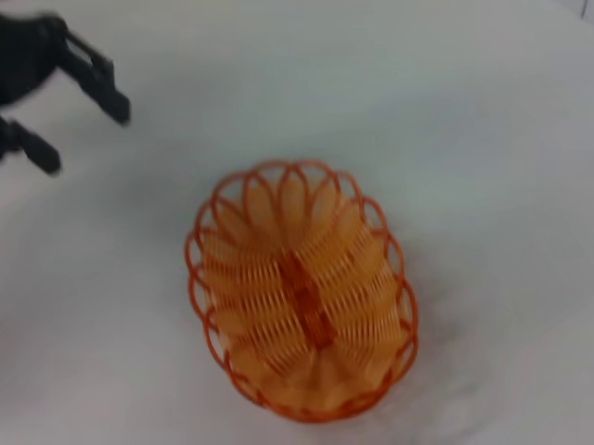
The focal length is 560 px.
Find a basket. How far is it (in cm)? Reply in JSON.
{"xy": [308, 308], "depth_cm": 34.9}
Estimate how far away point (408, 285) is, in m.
0.350
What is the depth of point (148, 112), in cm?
49.6
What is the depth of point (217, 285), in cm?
35.8
